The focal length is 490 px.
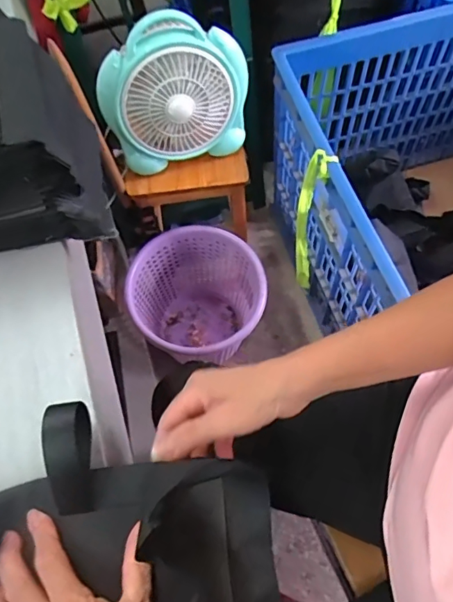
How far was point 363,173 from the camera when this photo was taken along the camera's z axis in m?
1.23

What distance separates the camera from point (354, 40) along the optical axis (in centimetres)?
94.7

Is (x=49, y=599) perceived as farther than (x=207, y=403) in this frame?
No

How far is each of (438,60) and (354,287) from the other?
0.55 metres

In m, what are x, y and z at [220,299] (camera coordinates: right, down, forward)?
(-0.015, -0.004, 1.242)

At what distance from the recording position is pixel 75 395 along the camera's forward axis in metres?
0.42

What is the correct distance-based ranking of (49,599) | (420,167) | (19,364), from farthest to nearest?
(420,167) > (19,364) > (49,599)

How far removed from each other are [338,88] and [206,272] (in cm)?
51.3

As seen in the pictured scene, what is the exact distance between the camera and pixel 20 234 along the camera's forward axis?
0.47 m

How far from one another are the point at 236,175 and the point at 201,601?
0.72 m

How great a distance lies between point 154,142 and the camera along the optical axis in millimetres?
893

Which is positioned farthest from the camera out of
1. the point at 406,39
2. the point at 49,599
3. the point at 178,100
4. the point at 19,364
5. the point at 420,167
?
the point at 420,167

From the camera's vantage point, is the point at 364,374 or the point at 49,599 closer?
the point at 49,599

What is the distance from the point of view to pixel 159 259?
3.423 ft

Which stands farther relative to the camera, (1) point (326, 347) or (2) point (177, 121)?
(2) point (177, 121)

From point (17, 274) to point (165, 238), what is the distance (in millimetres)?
557

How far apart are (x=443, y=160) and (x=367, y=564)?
1.11m

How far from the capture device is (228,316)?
123.4 centimetres

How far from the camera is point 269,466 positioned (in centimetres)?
50.9

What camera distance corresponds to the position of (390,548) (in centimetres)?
41.1

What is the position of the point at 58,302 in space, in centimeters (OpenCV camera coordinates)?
(-15.9, 0.1, 46.4)

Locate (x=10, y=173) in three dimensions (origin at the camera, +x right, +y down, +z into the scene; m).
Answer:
(-0.180, -0.106, 0.413)

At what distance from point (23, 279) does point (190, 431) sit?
0.23 metres
